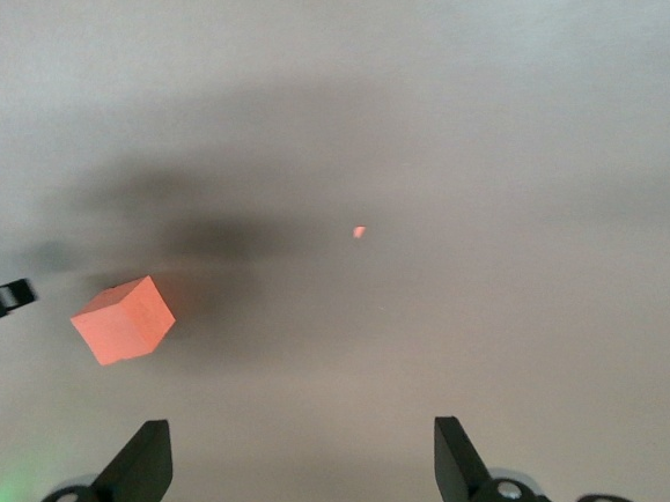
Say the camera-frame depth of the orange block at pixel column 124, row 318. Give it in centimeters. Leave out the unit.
40.9
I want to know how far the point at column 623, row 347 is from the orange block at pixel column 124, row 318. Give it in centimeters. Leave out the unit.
48.1
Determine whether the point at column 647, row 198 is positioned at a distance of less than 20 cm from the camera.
no
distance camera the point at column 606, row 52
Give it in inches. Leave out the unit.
13.6
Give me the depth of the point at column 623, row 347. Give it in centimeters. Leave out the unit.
43.8
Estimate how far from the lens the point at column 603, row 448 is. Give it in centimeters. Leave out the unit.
48.8
